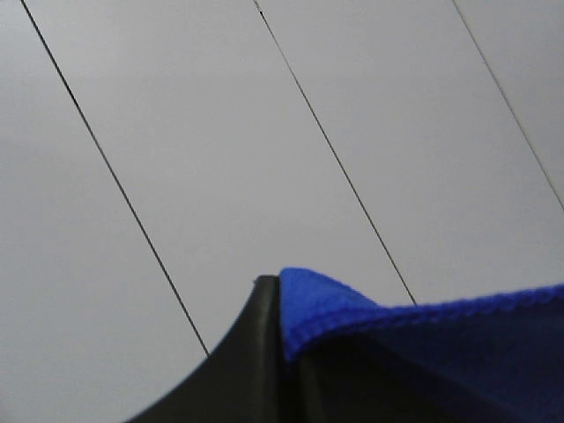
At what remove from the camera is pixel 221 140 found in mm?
732

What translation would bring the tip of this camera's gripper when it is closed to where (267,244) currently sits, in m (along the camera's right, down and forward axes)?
(-0.022, 0.058, 0.624)

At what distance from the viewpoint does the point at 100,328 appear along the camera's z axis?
2.209 ft

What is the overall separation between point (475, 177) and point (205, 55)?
572 millimetres

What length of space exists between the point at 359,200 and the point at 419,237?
0.145 metres

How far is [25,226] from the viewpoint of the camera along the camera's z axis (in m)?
0.658

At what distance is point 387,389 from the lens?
67 mm

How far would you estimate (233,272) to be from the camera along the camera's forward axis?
72.7 centimetres

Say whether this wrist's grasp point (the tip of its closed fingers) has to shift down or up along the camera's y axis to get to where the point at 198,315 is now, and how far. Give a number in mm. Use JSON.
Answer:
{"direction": "down", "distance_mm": 169}

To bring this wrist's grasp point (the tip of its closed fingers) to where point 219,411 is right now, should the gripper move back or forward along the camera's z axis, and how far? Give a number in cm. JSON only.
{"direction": "back", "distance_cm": 6.0}

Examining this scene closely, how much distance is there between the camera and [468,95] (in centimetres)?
88.0

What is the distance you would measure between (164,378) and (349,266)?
1.175 feet

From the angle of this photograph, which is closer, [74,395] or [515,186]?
[74,395]

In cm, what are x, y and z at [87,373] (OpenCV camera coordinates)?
(-29.2, 27.4, 66.5)

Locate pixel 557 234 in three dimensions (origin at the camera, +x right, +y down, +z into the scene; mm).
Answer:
(583, 90, 925)

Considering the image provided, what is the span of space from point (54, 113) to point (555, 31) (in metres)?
1.006

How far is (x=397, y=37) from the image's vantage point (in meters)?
0.840

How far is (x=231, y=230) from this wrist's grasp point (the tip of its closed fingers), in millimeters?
615

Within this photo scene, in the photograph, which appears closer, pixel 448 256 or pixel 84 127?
pixel 84 127

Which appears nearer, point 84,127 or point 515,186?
point 84,127

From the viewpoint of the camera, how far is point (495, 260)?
0.881 metres

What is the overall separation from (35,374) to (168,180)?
1.135 ft

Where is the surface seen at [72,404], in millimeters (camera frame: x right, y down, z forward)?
(-311, 319, 657)

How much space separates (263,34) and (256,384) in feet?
2.482

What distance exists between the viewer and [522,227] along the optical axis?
0.902 meters
